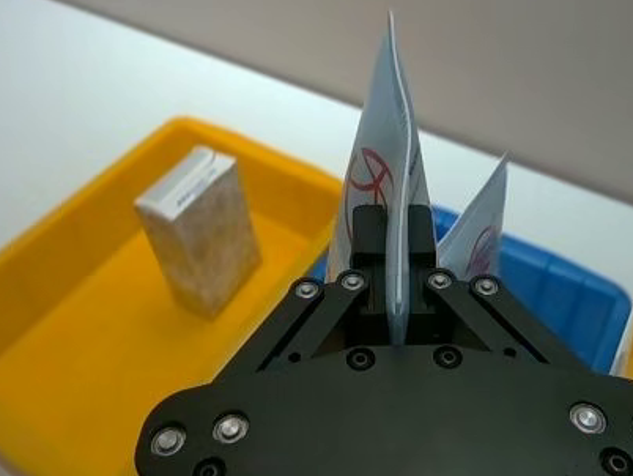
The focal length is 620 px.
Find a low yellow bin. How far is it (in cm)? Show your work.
Pixel: (51, 350)
Opposite edges: (1, 459), (216, 128)
Size in pixels = sqrt((216 - 1)^2 + (459 - 128)^2) = 395 px
True size ≈ 24.7 cm
Distance from the camera = focal length * true size / size in pixels = 620 * 24.7 / 395 = 38.8 cm
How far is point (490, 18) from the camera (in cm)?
47.1
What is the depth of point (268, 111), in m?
0.599
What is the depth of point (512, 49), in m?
0.479
